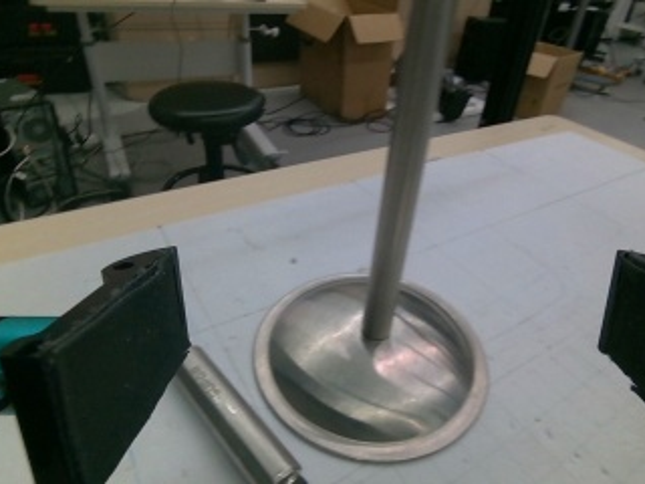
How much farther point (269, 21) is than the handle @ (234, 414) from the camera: 217.8 centimeters.
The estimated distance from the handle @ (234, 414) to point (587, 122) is 304.2 centimeters.
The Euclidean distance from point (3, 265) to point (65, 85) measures 235.2 centimeters.
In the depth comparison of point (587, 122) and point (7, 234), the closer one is point (7, 234).
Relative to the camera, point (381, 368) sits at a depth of 26.5 centimeters.
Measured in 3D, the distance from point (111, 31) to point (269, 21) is 85.4 centimeters.
